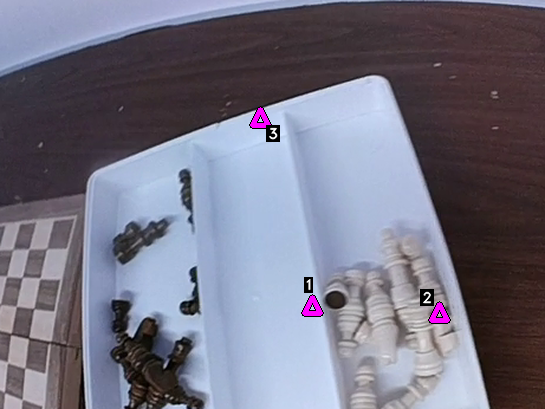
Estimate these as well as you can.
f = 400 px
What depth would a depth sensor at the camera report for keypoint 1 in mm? Approximately 270 mm
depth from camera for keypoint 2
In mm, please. Approximately 225 mm
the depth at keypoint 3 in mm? Approximately 312 mm
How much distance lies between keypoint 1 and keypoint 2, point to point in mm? Approximately 87 mm
